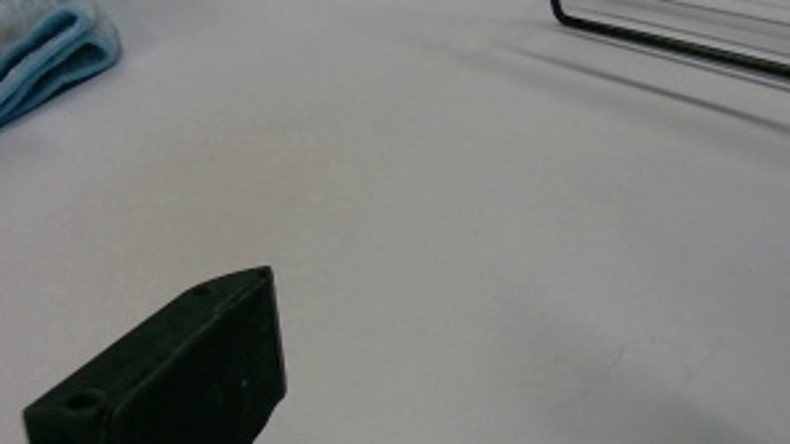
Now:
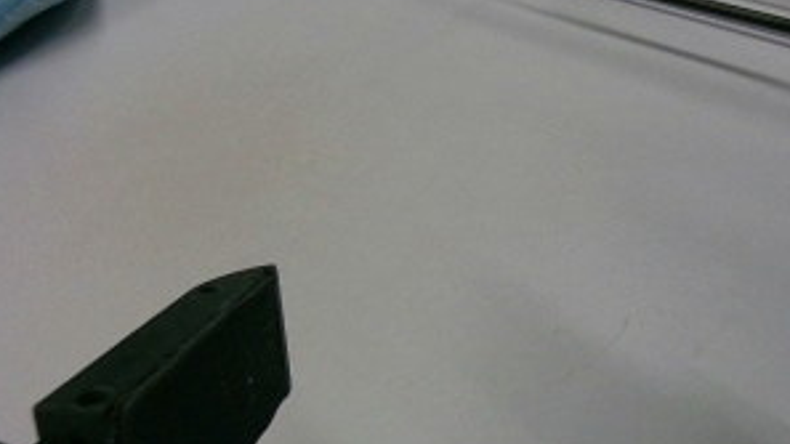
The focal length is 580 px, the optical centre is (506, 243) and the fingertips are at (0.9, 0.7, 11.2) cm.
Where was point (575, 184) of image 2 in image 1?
[574, 219]
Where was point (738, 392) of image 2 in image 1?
[729, 414]
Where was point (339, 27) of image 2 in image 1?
[348, 74]
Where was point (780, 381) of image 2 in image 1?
[770, 404]
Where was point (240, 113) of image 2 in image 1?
[254, 156]
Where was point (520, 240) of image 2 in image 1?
[521, 273]
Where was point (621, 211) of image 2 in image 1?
[617, 244]
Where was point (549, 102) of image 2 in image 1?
[548, 142]
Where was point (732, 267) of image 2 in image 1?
[723, 295]
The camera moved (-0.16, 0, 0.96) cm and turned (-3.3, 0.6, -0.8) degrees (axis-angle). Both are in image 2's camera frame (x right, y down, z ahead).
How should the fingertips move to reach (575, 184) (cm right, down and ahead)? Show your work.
Match in image 1: (574, 219)
Lens distortion: small
With the camera's turn undone = (574, 219) rotated by (3.3, -0.6, 0.8) degrees = (569, 186)
Disparity in x = 569 - 575 = -6 px, too small to triangulate
Estimated depth: about 18.0 cm
Right of the camera = (x - centre x) * depth / focal length = (575 - 506) * 18.0 / 580 = 2.1 cm
Down from the camera = (y - centre y) * depth / focal length = (184 - 243) * 18.0 / 580 = -1.8 cm
From the fingertips = (right, down, depth) - fingertips = (2.1, -1.8, 18.0) - (0.9, 0.7, 11.2) = (1.2, -2.5, 6.8) cm
Would the fingertips close on that exact spot? no
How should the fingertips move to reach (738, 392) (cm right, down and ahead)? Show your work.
Match in image 1: (729, 414)
Lens distortion: small
With the camera's turn undone = (729, 414) rotated by (3.3, -0.6, 0.8) degrees = (717, 381)
Disparity in x = 717 - 738 = -21 px
Pixels from centre = 717 - 506 = 211 px
Depth = (focal length * move right - pixels from centre * move ahead) / disparity = (580 * (-0.16) - 211 * 0.96) / (-21) = (-92.8 - 202.56) / (-21) = -295.36 / (-21) = 14.1 cm
Right of the camera = (x - centre x) * depth / focal length = (738 - 506) * 14.1 / 580 = 5.6 cm
Down from the camera = (y - centre y) * depth / focal length = (392 - 243) * 14.1 / 580 = 3.6 cm
From the fingertips = (right, down, depth) - fingertips = (5.6, 3.6, 14.1) - (0.9, 0.7, 11.2) = (4.7, 2.9, 2.9) cm
Would the fingertips close on that exact spot? no
